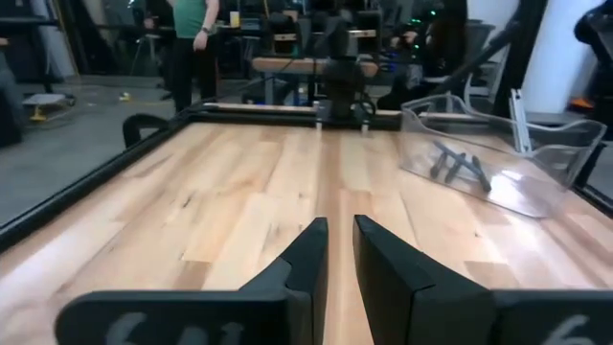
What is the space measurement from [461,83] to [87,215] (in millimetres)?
733

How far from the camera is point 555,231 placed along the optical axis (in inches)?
15.39

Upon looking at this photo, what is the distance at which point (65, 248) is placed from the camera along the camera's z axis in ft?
1.11

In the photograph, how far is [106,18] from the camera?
14.826 feet

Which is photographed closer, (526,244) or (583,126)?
(526,244)

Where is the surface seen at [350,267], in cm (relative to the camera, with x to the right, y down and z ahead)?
(4.2, 9.7, 32.5)

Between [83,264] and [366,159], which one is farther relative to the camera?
[366,159]

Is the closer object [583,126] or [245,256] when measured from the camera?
[245,256]

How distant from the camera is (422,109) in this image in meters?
0.58

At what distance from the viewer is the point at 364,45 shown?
20.13 inches

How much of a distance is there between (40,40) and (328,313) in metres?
5.03

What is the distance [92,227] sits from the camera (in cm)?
37.3

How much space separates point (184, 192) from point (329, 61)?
1.364 feet

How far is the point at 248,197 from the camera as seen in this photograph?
448 mm

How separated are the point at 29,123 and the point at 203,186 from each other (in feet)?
13.31

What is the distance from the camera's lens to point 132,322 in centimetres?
3.6

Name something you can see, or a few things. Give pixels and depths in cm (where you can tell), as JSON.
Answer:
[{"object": "wooden bench", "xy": [239, 200], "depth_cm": 43.9}, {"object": "clear tray", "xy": [488, 157]}]

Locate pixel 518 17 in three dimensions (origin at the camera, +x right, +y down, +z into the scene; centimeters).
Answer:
(41.9, -31.6, 61.4)
